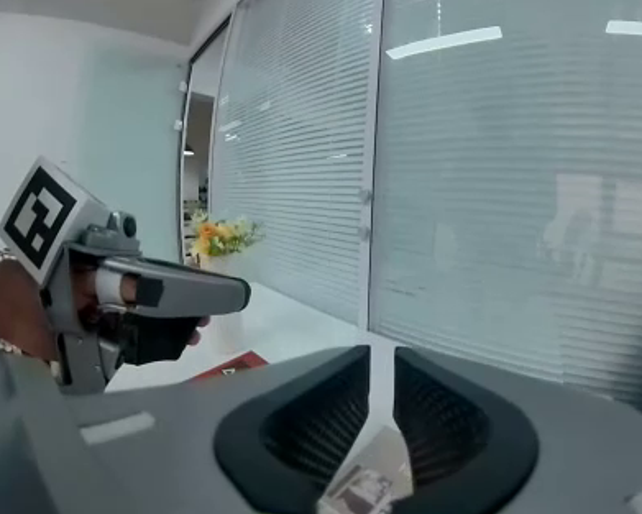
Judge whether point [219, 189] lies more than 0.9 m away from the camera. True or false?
True
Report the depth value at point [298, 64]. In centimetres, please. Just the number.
76.8
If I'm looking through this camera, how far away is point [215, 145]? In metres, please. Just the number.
1.315
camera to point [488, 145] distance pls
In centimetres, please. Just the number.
38.6
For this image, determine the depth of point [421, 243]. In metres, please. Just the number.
0.537
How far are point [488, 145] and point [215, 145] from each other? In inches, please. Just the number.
54.2
